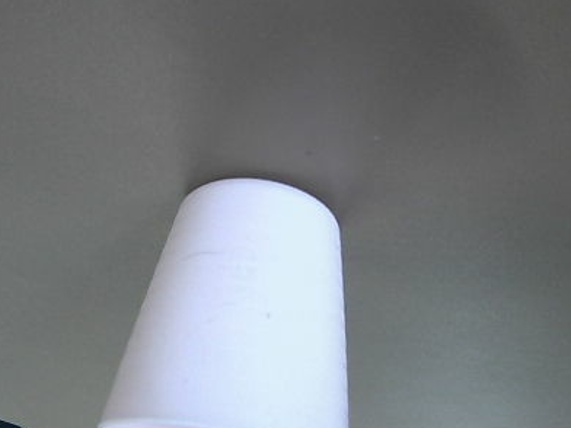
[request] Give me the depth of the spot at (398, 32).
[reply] 16.0cm
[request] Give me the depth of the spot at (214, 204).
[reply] 21.5cm
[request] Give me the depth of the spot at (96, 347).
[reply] 42.4cm
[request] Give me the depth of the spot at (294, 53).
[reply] 17.0cm
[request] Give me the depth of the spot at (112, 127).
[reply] 20.8cm
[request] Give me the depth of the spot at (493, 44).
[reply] 16.0cm
